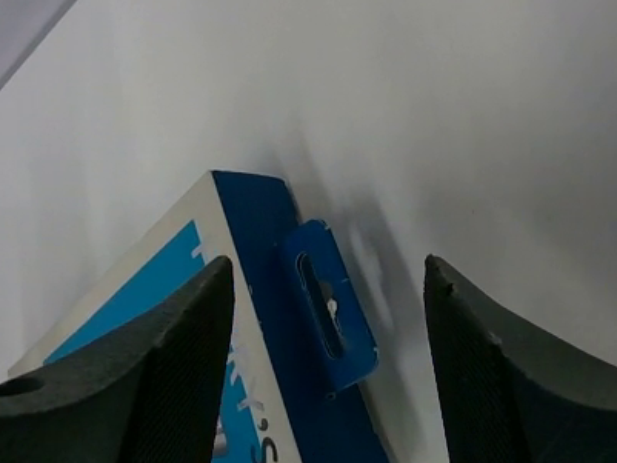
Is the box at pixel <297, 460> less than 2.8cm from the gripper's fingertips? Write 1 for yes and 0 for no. 0
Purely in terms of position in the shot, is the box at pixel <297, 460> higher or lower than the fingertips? lower
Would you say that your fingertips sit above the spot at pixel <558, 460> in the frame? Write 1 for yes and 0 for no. 1
